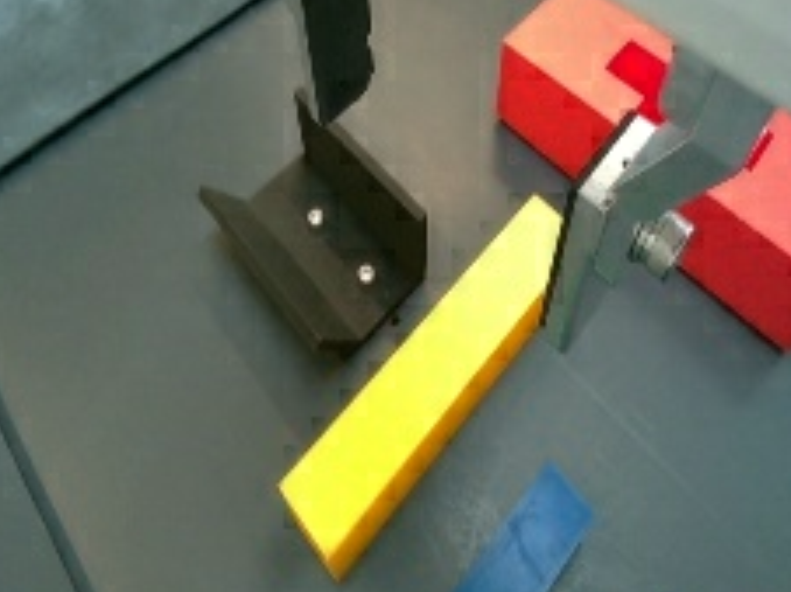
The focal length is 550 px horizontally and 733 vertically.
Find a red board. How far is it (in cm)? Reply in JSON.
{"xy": [775, 239], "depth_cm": 30.2}
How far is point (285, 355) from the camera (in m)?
0.335
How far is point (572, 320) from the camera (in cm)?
13.5
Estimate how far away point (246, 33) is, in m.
0.469
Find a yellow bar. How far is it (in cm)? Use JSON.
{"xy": [390, 432], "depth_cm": 27.4}
